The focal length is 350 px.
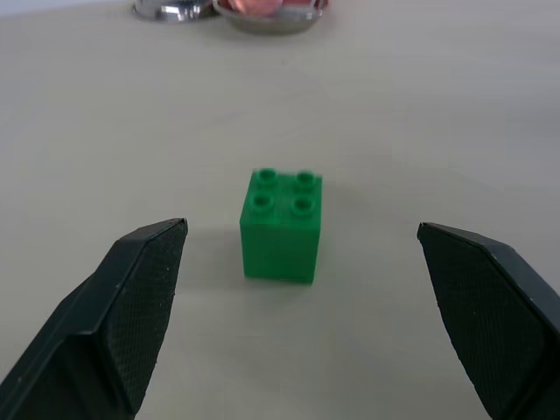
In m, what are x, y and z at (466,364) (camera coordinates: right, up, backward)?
(0.042, -0.034, -0.076)

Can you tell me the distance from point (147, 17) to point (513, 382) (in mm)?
557

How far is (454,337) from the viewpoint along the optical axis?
8.1cm

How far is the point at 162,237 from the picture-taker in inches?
3.22

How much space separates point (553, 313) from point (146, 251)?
7.7 centimetres

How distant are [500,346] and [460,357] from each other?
1.4cm

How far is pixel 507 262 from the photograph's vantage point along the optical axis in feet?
0.228

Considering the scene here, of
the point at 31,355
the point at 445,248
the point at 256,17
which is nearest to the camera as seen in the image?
the point at 31,355

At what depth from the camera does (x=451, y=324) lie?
83 mm

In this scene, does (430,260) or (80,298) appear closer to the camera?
(80,298)

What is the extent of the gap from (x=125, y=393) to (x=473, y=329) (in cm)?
7.2

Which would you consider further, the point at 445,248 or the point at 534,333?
the point at 445,248

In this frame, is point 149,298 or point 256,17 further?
point 256,17

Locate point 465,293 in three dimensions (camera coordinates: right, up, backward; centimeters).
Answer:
(4.2, -1.9, -7.7)

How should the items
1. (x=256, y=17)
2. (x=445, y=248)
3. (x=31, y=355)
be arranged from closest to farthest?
(x=31, y=355) → (x=445, y=248) → (x=256, y=17)

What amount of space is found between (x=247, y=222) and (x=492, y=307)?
0.301 feet

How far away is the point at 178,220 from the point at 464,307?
75 millimetres

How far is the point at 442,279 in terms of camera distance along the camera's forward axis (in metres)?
0.089

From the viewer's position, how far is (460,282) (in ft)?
0.262

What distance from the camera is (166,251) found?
3.35 inches

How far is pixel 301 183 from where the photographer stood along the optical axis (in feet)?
0.500

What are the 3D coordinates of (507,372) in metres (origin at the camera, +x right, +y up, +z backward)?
(0.043, -0.030, -0.064)

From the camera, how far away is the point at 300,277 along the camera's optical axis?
156mm
